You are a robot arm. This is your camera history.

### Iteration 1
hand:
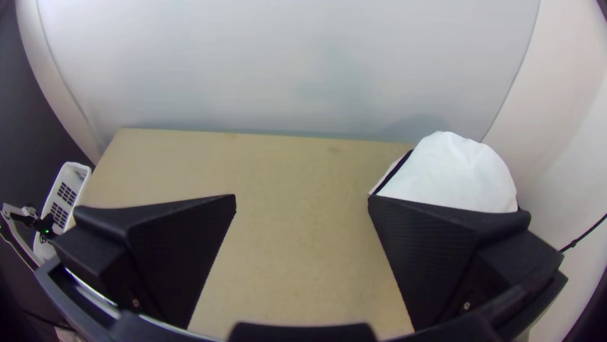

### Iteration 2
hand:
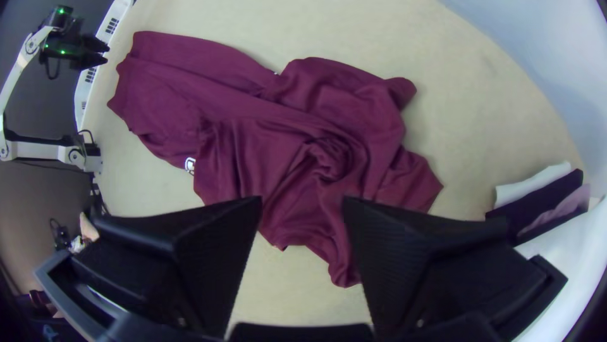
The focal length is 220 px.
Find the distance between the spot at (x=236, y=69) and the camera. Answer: Looks like 26.7 cm.
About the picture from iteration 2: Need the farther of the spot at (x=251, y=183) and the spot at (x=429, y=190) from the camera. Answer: I think the spot at (x=251, y=183).
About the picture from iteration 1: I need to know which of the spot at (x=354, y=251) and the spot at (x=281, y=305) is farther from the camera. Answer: The spot at (x=354, y=251) is the more distant one.
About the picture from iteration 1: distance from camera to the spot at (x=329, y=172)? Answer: Approximately 52.7 cm.
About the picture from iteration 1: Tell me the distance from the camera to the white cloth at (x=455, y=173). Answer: Somewhere near 32.1 cm.
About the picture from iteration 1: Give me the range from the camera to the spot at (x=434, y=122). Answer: The depth is 59.7 cm.
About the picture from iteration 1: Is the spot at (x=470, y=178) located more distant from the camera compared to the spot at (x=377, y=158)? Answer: No.
